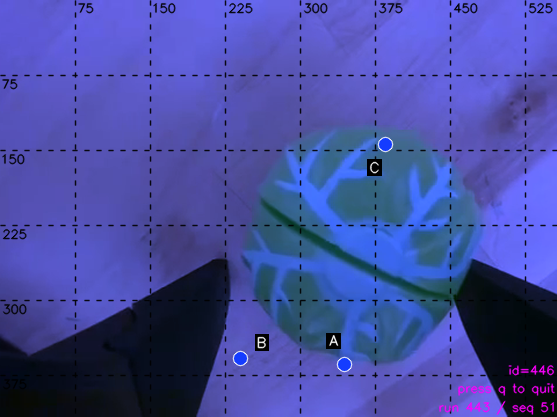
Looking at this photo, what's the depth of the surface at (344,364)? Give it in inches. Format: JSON {"value_in": 5}
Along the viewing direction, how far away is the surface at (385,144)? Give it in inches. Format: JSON {"value_in": 3}
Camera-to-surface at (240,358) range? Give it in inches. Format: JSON {"value_in": 5}
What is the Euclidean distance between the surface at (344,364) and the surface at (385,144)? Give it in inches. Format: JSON {"value_in": 3}
